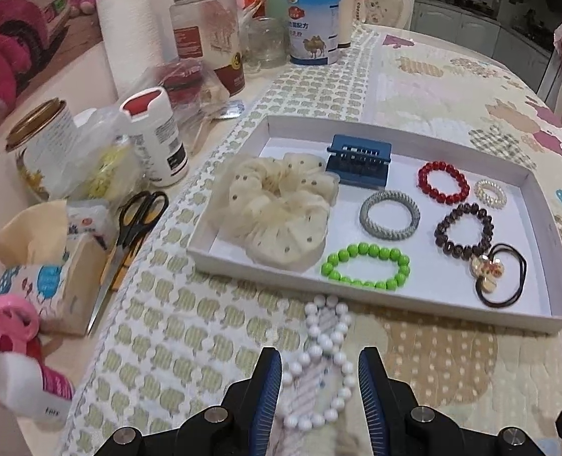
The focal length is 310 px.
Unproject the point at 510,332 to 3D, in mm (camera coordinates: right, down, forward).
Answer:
(192, 82, 196)

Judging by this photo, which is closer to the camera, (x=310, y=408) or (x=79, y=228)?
(x=310, y=408)

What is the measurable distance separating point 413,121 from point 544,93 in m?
2.17

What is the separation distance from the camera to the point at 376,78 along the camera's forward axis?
20.17 inches

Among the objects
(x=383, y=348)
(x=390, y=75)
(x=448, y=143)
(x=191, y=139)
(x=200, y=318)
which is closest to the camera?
(x=383, y=348)

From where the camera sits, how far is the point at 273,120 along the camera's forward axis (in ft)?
1.20

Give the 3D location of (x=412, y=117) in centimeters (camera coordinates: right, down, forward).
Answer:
(18.9, -17.2, 41.2)

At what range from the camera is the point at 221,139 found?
39.5cm

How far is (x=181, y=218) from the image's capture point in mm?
300

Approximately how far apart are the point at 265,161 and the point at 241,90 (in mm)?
289

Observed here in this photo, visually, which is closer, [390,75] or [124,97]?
[124,97]

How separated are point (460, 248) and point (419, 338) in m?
0.09

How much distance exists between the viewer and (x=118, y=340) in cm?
22.4

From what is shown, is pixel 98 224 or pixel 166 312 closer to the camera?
pixel 166 312

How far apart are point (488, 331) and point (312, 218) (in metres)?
0.18

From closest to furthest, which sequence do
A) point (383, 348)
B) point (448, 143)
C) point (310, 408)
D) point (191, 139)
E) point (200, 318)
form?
1. point (310, 408)
2. point (383, 348)
3. point (200, 318)
4. point (448, 143)
5. point (191, 139)

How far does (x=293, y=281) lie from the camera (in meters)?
0.22

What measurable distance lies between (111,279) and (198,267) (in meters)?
0.10

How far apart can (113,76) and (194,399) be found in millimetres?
453

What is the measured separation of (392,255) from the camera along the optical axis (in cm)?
24.7

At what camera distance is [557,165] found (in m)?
0.35

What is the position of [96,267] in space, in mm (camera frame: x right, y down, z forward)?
(-183, 31, 264)

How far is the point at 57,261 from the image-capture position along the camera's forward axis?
0.741 feet
